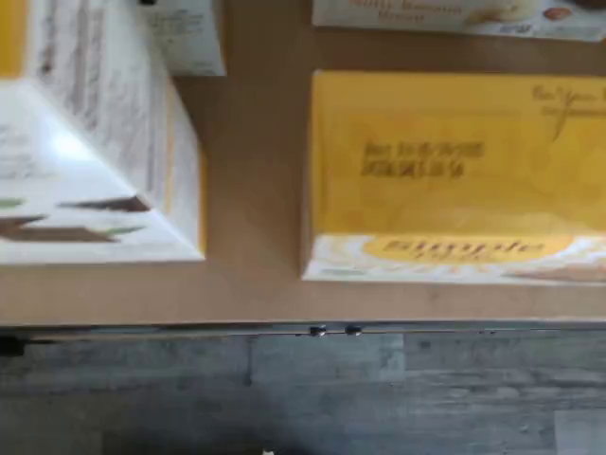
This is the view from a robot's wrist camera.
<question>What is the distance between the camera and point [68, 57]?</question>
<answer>10.2 cm</answer>
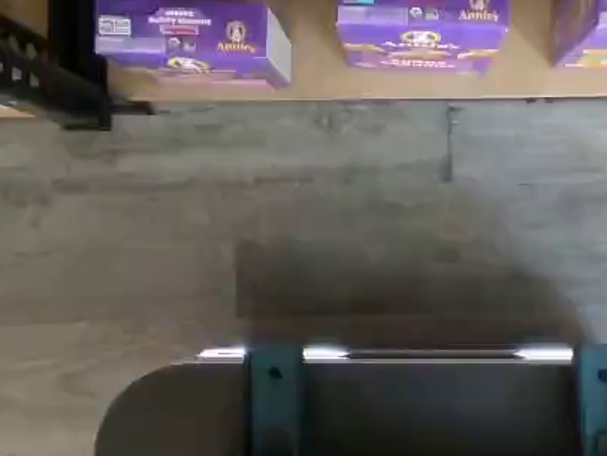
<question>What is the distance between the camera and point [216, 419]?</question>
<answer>68.1 cm</answer>
